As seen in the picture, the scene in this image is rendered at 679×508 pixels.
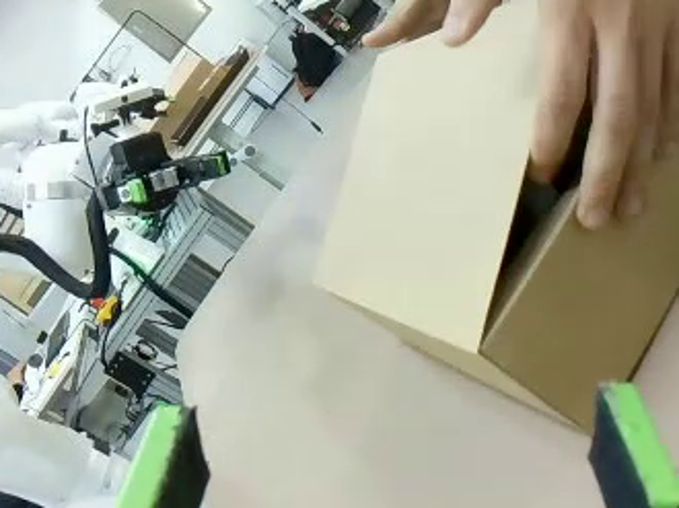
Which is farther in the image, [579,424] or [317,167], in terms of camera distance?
[317,167]

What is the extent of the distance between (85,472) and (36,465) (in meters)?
0.069

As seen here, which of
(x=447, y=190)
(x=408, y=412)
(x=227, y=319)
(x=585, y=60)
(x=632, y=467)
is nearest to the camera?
(x=632, y=467)

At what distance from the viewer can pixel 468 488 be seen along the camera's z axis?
0.411 metres

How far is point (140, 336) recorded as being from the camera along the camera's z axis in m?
2.432

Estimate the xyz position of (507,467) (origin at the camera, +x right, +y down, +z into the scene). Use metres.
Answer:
(0.092, 0.120, 0.395)

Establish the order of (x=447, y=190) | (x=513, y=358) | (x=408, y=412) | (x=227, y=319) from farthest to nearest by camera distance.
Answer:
(x=227, y=319), (x=408, y=412), (x=447, y=190), (x=513, y=358)

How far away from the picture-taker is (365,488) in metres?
0.496

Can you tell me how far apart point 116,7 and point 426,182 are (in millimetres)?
5683

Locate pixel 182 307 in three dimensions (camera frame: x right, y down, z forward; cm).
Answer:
(-50.6, 17.5, 235.8)

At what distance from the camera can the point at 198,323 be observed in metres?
1.056

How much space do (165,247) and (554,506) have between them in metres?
2.069

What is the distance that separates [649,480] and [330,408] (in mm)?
505

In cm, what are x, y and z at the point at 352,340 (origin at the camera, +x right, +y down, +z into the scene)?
(1.1, 7.5, 64.0)

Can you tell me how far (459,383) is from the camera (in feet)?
1.562

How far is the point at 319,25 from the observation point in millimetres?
4751

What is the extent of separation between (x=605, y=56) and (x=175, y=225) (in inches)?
88.14

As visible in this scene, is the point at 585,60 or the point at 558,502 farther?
the point at 558,502

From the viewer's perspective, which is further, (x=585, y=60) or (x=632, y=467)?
(x=585, y=60)

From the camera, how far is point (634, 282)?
1.134 ft

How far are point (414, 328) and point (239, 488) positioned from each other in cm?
34.8

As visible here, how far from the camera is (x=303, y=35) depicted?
4.874 meters

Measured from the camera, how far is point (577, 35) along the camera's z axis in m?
0.289
